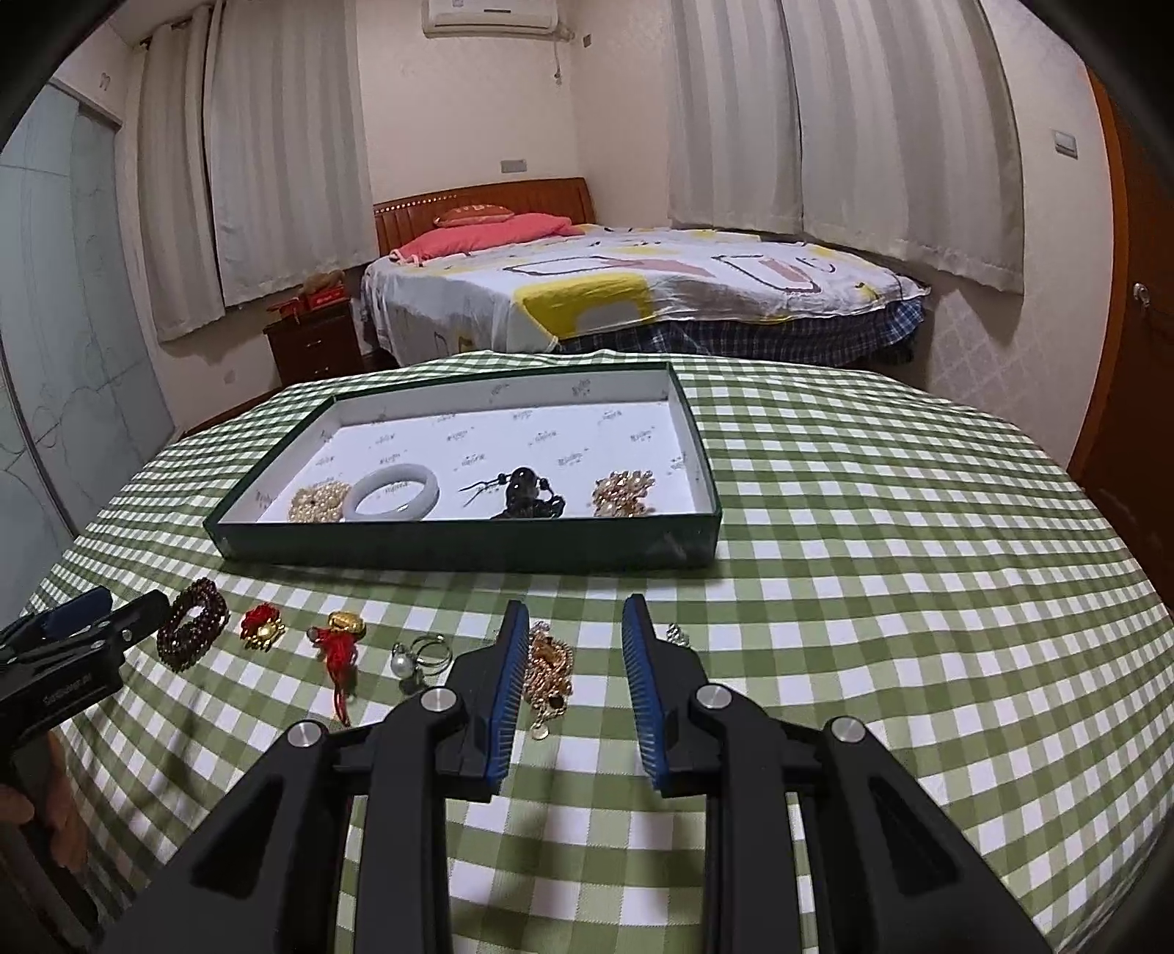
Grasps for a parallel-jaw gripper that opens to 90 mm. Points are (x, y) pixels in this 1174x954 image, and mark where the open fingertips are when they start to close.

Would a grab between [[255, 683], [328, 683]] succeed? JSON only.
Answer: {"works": false, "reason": "misses"}

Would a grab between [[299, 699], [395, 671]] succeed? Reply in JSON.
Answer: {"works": false, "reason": "slips"}

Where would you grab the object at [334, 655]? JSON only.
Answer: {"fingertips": [[296, 660], [377, 654]]}

